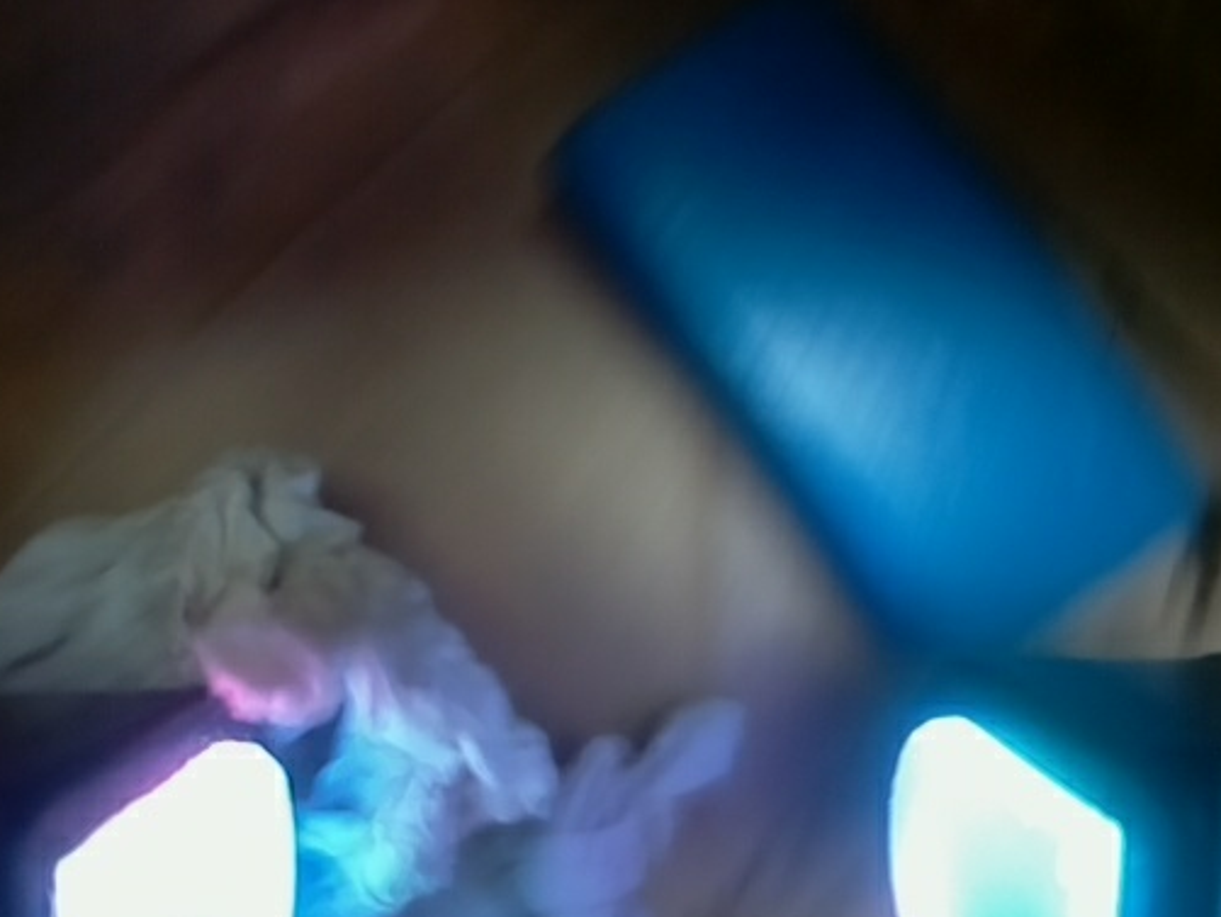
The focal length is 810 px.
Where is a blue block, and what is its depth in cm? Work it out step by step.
Location: (952, 417)
Edge pixels: (675, 58), (1081, 592)
Size in pixels = √((1081 − 675)² + (592 − 58)²) = 671 px
Real size ≈ 7.6 cm
Distance from the camera = focal length × real size / size in pixels = 810 × 7.6 / 671 = 9.2 cm
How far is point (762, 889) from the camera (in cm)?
9.2
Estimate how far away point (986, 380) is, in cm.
8.8
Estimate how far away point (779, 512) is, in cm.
9.4
